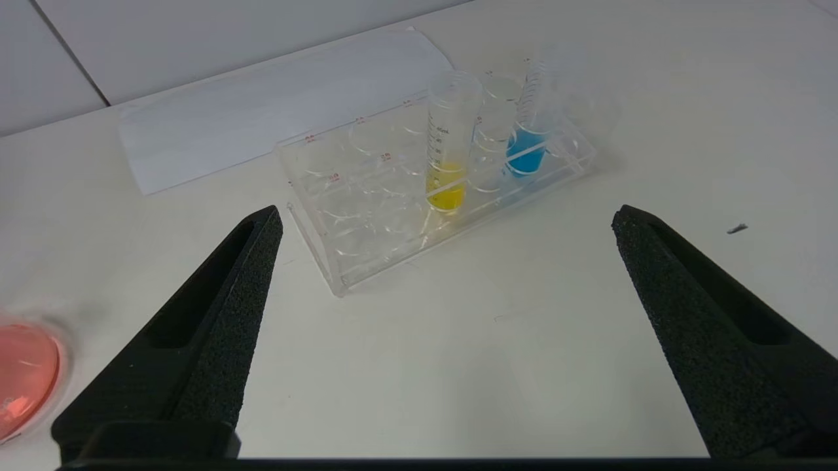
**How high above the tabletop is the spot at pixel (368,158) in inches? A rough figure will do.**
Its height is 3 inches.

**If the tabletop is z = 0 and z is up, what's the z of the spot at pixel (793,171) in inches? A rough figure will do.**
Its height is 0 inches.

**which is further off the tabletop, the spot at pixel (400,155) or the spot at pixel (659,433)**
The spot at pixel (400,155) is higher.

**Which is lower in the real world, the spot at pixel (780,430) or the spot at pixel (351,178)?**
The spot at pixel (351,178) is lower.

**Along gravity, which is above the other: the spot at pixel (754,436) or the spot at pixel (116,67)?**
It's the spot at pixel (754,436).

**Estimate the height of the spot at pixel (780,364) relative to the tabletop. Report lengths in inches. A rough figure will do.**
It's 9 inches up.

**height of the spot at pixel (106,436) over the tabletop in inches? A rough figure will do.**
It's 9 inches up.

